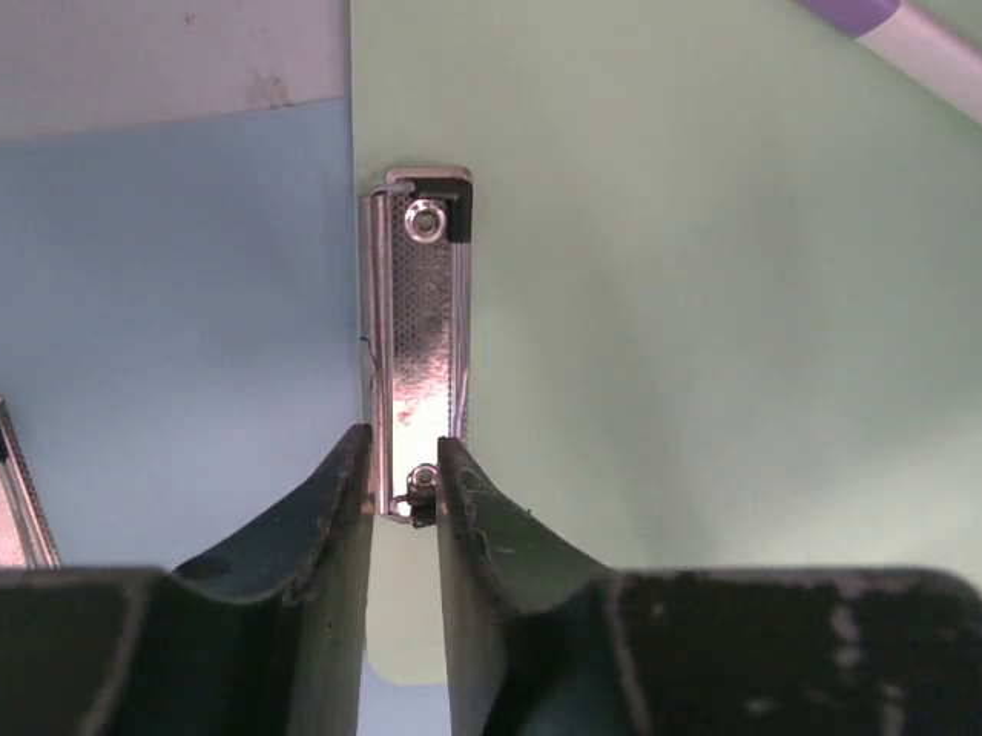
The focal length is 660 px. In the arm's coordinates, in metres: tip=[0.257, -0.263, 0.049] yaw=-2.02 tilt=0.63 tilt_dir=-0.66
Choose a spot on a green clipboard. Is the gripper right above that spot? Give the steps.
Green clipboard: at (708, 385)
Where the gripper would land: (385, 404)
Offset right in the image ≈ 0.100 m
Offset up in the image ≈ -0.001 m
Image right, in the arm's axes = (cos(yaw), sin(yaw)) = (cos(-2.02), sin(-2.02)) = (-0.434, -0.901)
Image up, in the arm's axes = (-sin(yaw), cos(yaw)) = (0.901, -0.434)
Move = offset right × image right + offset up × image up = 0.100 × (-0.434, -0.901) + (-0.001) × (0.901, -0.434) = (-0.044, -0.090) m
New position = tip + move = (0.257, -0.263) + (-0.044, -0.090) = (0.213, -0.353) m
Distance to move = √((-0.044)² + (-0.090)²) = 0.100 m
Lined up (within 0.02 m)? 0.100 ≥ 0.02, so no
